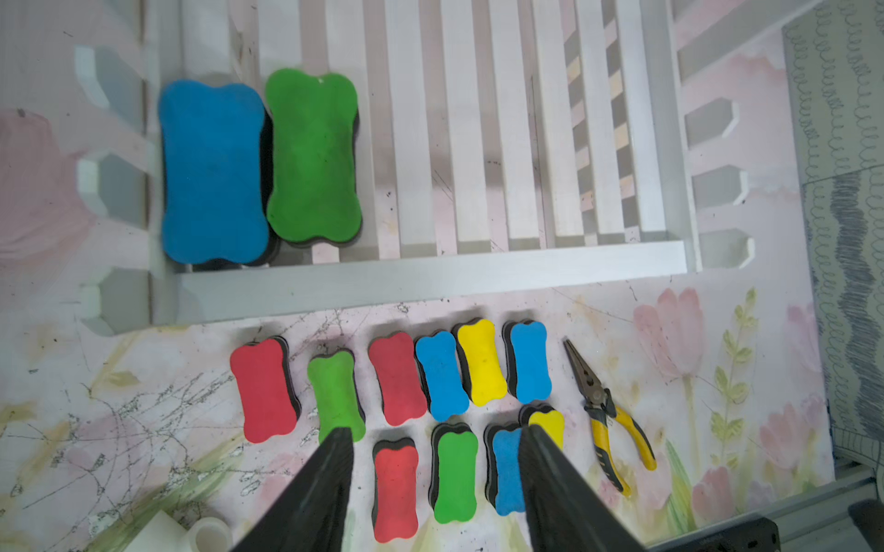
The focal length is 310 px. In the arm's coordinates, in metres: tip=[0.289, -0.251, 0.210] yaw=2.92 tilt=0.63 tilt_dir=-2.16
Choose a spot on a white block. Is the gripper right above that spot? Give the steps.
White block: pixel (159, 536)
Spot straight below the gripper: (385, 355)
Offset right in the image ≈ -0.153 m
Offset up in the image ≈ -0.106 m
Image right, in the arm's axes = (cos(yaw), sin(yaw)) = (cos(2.92), sin(2.92)) = (-0.976, 0.220)
Image up, in the arm's axes = (-sin(yaw), cos(yaw)) = (-0.220, -0.976)
Move = offset right × image right + offset up × image up = -0.153 × (-0.976, 0.220) + (-0.106) × (-0.220, -0.976) = (0.173, 0.070) m
Goal = tip + move = (0.289, -0.251) + (0.173, 0.070) = (0.462, -0.181) m
Distance to move = √(0.173² + 0.070²) = 0.187 m
Lined up (within 0.02 m)? 0.187 ≥ 0.02, so no
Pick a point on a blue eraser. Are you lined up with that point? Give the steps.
Blue eraser: pixel (213, 171)
Spot straight below the gripper: (385, 355)
Offset right in the image ≈ -0.082 m
Offset up in the image ≈ 0.091 m
Image right, in the arm's axes = (cos(yaw), sin(yaw)) = (cos(2.92), sin(2.92)) = (-0.976, 0.220)
Image up, in the arm's axes = (-sin(yaw), cos(yaw)) = (-0.220, -0.976)
Move = offset right × image right + offset up × image up = -0.082 × (-0.976, 0.220) + 0.091 × (-0.220, -0.976) = (0.060, -0.107) m
Goal = tip + move = (0.289, -0.251) + (0.060, -0.107) = (0.349, -0.358) m
Distance to move = √(0.060² + (-0.107)²) = 0.123 m
Lined up (within 0.02 m)? 0.123 ≥ 0.02, so no
